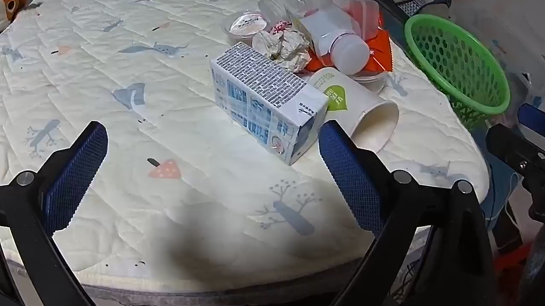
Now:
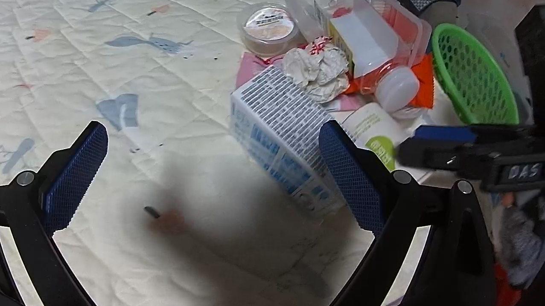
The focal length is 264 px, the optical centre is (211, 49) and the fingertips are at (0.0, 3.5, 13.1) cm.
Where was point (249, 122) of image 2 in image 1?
[224, 80]
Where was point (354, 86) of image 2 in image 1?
[317, 61]
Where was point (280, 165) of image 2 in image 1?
[252, 114]
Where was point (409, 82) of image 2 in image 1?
[357, 45]
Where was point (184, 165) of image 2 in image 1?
[180, 128]
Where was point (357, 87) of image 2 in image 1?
[321, 62]
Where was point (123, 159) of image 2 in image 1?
[132, 127]
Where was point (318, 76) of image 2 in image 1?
[280, 51]
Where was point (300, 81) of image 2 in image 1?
[264, 53]
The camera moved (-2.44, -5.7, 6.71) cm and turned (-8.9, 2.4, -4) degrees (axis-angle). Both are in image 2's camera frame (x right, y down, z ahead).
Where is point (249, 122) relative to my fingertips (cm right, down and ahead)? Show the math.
Same point in image 1: (224, 80)
Lens distortion: small
With the camera's turn undone = (224, 80) rotated by (8.9, -2.4, 4) degrees = (212, 39)
Disparity in y = 39 - 122 = -83 px
Pixels from centre = 39 - 49 = -10 px
Depth = (focal length · move down - pixels from centre · move ahead) / disparity = (264 · (-5.7) - (-10) · 6.71) / (-83) = (-1504.8 - (-67.1)) / (-83) = -1437.7 / (-83) = 17.3 cm
Right of the camera ≈ 2.6 cm
Down from the camera ≈ 4.9 cm
Offset = (right, down, depth) - fingertips = (2.6, 4.9, 17.3) - (0.0, 3.5, 13.1) = (2.6, 1.4, 4.2) cm
Would closing now pinch that exact spot? no
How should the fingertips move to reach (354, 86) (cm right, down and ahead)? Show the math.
Same point in image 1: (317, 61)
Lens distortion: large, but it mostly cancels out here
With the camera's turn undone = (317, 61) rotated by (8.9, -2.4, 4) degrees = (305, 27)
Disparity in y = 27 - 86 = -59 px
Pixels from centre = 27 - 49 = -22 px
Depth = (focal length · move down - pixels from centre · move ahead) / disparity = (264 · (-5.7) - (-22) · 6.71) / (-59) = (-1504.8 - (-147.62)) / (-59) = -1357.18 / (-59) = 23.0 cm
Right of the camera ≈ 14.1 cm
Down from the camera ≈ 3.6 cm
Offset = (right, down, depth) - fingertips = (14.1, 3.6, 23.0) - (0.0, 3.5, 13.1) = (14.1, 0.1, 9.9) cm
Would closing now pinch that exact spot? no
